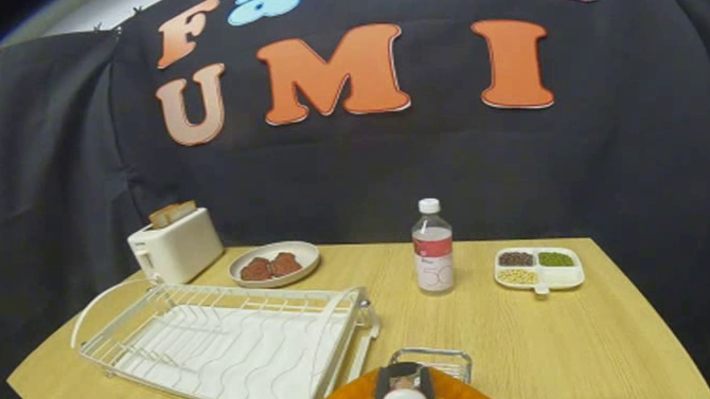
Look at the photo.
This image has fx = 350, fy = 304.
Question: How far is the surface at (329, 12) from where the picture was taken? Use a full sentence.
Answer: The z-distance from the camera to the surface at (329, 12) is 66.8 cm.

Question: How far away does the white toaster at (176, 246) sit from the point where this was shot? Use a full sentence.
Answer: Measured from the camera, the white toaster at (176, 246) is 66.8 cm away.

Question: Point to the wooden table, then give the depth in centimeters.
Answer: (607, 367), 29.7 cm

